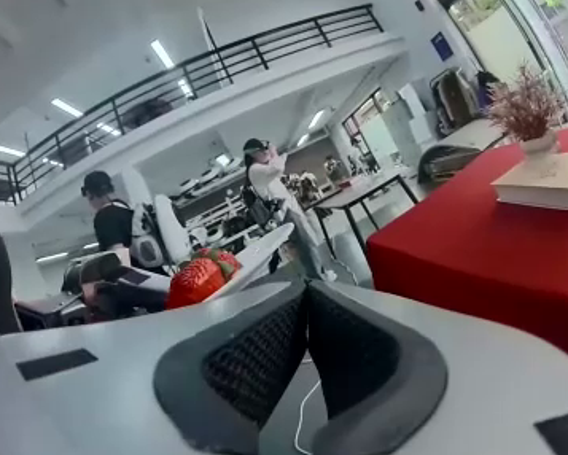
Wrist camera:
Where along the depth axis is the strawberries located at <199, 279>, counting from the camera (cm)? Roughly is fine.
19cm.
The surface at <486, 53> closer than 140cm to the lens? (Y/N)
N.
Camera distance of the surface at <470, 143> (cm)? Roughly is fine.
219cm.
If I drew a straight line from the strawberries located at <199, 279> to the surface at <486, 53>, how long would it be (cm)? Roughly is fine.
448cm.
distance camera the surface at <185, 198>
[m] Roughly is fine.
3.39m.
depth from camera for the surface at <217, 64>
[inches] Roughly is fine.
133in.
